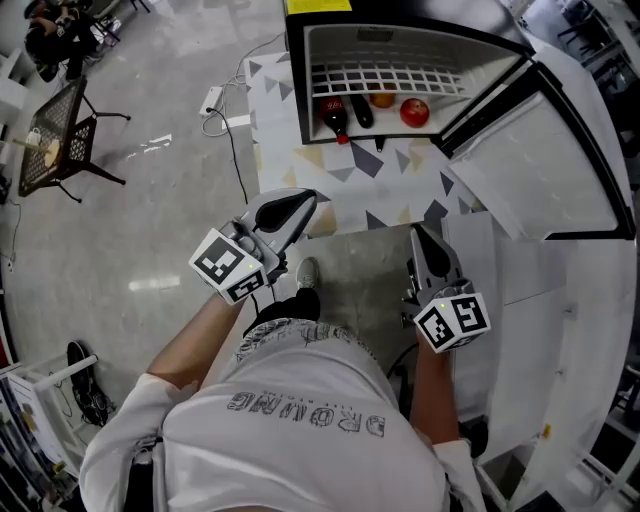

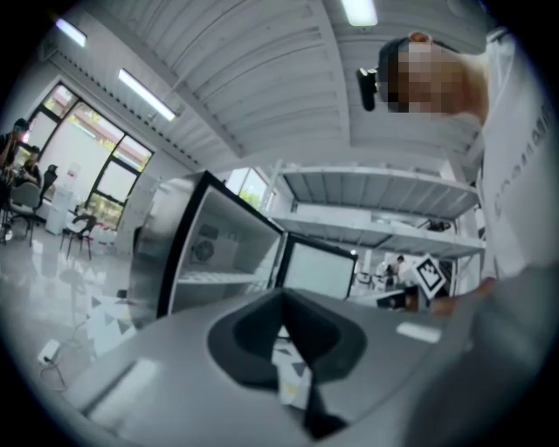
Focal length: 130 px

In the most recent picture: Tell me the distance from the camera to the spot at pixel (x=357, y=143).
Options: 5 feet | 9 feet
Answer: 5 feet
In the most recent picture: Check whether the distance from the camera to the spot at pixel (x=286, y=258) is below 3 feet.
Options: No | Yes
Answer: Yes
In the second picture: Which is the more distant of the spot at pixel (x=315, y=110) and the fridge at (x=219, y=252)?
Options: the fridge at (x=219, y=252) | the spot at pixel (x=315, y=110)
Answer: the spot at pixel (x=315, y=110)
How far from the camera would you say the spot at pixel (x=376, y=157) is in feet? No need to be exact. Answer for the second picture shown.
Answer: 5 feet
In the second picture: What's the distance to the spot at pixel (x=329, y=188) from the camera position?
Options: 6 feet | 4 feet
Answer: 4 feet
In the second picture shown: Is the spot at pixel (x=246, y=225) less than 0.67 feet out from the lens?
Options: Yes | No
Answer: No
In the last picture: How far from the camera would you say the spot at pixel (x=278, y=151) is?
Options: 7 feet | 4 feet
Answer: 7 feet
